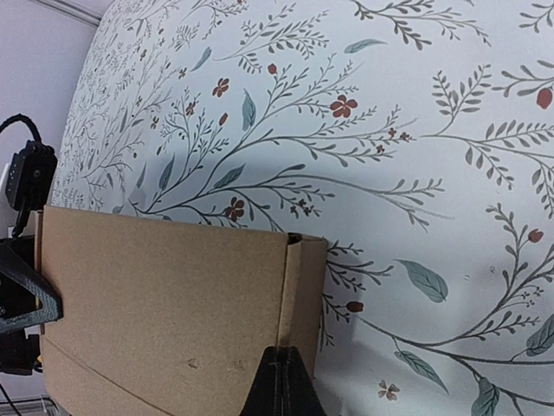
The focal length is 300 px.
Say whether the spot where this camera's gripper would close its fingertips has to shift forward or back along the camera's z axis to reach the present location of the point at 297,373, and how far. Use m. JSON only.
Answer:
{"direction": "back", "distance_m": 0.020}

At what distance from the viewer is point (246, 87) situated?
0.190 meters

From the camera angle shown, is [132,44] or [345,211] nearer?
[345,211]

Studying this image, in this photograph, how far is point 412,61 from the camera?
126 mm

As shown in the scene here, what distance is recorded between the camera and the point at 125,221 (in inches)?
4.99

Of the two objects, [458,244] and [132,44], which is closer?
[458,244]

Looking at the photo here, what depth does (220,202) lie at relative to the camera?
0.621 feet

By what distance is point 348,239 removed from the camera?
13.6 centimetres

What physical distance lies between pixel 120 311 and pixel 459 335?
15.5cm

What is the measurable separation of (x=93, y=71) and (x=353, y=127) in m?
0.578

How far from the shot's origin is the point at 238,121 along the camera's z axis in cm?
19.0

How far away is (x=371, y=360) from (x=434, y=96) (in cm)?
12.6

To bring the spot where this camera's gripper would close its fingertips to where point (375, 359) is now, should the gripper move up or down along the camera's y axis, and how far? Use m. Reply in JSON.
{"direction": "down", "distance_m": 0.018}

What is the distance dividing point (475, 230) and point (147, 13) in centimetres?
47.7

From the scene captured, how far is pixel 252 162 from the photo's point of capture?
0.177m

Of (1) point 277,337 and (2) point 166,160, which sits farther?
(2) point 166,160

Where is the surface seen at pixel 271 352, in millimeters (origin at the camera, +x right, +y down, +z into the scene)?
(-2, 46, 86)

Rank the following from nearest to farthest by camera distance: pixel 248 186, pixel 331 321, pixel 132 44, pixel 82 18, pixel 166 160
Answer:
pixel 331 321 → pixel 248 186 → pixel 166 160 → pixel 132 44 → pixel 82 18

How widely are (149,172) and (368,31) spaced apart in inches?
8.38

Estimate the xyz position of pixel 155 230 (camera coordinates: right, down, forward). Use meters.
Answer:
(-0.053, 0.010, 0.120)

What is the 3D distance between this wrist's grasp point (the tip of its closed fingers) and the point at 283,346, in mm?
5

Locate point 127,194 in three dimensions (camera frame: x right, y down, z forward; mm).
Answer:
(-153, -12, 274)

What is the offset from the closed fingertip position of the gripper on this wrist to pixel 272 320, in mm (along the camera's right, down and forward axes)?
(-3, -13, 4)

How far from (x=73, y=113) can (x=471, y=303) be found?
71.7 centimetres

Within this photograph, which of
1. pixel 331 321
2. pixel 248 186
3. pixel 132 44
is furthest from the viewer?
pixel 132 44

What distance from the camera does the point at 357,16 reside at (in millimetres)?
146

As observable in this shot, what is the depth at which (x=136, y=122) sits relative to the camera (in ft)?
0.943
